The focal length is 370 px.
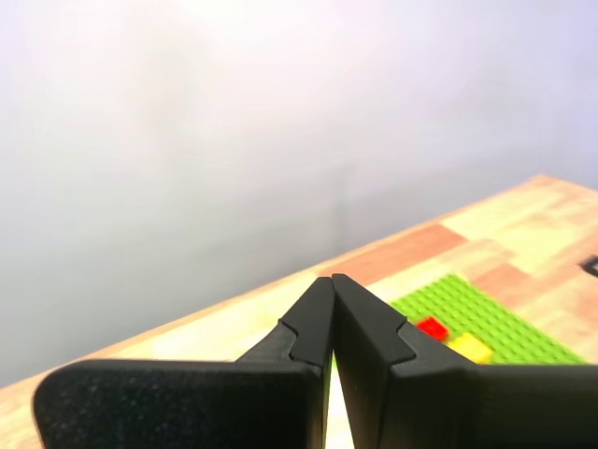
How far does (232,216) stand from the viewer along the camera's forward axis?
1.116 metres

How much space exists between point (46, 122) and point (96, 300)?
489mm

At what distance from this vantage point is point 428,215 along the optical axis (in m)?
1.507

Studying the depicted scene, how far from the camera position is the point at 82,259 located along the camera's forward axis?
0.959m

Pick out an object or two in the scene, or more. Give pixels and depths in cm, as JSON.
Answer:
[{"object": "baseplate", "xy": [495, 323], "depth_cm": 49.0}]

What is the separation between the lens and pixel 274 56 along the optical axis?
3.207ft

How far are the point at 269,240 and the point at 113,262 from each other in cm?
46.7

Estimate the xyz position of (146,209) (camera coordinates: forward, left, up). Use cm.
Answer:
(98.4, 40.3, 3.9)

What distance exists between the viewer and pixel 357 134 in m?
1.202

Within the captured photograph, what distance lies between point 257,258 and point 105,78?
67.0 centimetres

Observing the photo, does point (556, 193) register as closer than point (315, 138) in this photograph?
Yes

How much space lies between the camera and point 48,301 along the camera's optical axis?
959 mm

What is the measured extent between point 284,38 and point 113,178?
57.2 centimetres

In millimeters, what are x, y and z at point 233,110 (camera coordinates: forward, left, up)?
(987, 170, 303)

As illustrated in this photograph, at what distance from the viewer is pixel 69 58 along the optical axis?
0.781 metres

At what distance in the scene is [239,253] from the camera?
1.181 meters

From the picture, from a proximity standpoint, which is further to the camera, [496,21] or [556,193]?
[496,21]

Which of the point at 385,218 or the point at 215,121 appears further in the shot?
the point at 385,218
